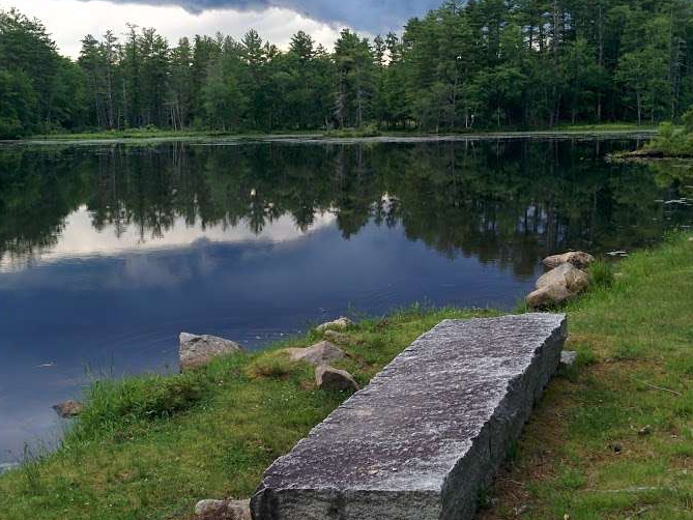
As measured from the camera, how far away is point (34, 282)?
801 inches

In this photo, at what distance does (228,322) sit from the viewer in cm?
1653

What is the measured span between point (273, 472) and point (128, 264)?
1797 centimetres

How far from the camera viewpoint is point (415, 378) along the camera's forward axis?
25.9 ft

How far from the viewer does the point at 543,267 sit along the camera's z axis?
20850mm

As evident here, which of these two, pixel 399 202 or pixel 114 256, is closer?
pixel 114 256

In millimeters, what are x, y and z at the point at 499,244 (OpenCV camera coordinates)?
(4684, -457, 24605)

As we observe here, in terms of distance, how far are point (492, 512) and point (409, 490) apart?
136 centimetres

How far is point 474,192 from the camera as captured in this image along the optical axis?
37741mm

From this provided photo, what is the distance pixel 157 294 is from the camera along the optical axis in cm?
1903

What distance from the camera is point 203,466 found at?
25.3 ft

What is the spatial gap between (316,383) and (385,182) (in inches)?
1336

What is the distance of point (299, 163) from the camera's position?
57.7 m

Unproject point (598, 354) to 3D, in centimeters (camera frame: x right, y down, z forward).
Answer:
(329, 125, 1058)

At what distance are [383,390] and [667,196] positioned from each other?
2968 centimetres

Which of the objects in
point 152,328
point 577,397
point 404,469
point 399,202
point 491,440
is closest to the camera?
point 404,469

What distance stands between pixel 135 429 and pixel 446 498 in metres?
5.02

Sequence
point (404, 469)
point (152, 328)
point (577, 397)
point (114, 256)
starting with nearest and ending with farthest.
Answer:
1. point (404, 469)
2. point (577, 397)
3. point (152, 328)
4. point (114, 256)

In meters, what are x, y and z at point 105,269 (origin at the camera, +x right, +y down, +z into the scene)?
(-6.83, 0.28, 21.84)

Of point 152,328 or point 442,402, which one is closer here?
point 442,402

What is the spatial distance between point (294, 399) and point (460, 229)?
1880 centimetres

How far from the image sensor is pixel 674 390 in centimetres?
927
